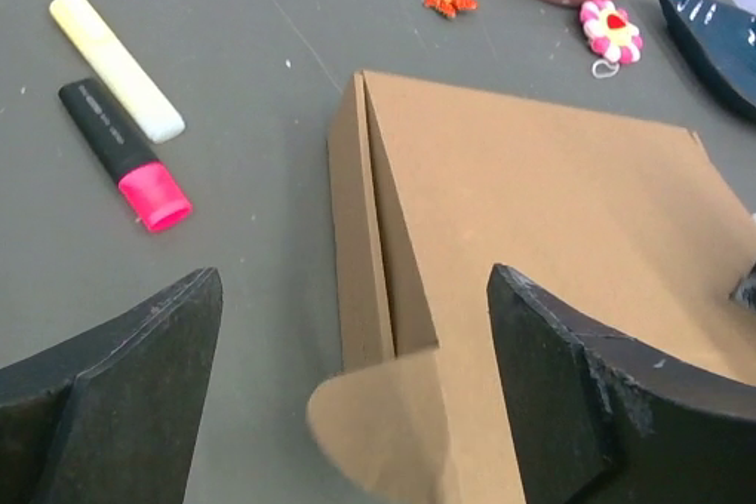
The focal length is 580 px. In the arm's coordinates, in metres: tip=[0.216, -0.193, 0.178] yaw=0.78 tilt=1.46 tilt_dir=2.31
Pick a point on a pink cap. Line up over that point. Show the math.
Pink cap: pixel (160, 205)
Where the gripper would land: (244, 425)
Gap right in the picture ≈ -0.059 m
Gap up in the picture ≈ 0.103 m
Picture right, in the arm's axes = (cos(yaw), sin(yaw)) = (cos(0.78), sin(0.78)) = (0.711, 0.703)
Picture up, in the arm's axes = (-sin(yaw), cos(yaw)) = (-0.703, 0.711)
Move = gap right × picture right + gap up × picture up = -0.059 × (0.711, 0.703) + 0.103 × (-0.703, 0.711) = (-0.114, 0.032) m
Goal = tip + move = (0.216, -0.193) + (-0.114, 0.032) = (0.102, -0.161) m
Length of the move = √((-0.114)² + 0.032²) = 0.118 m
Lined up before the move (within 0.02 m)? 0.118 ≥ 0.02, so no
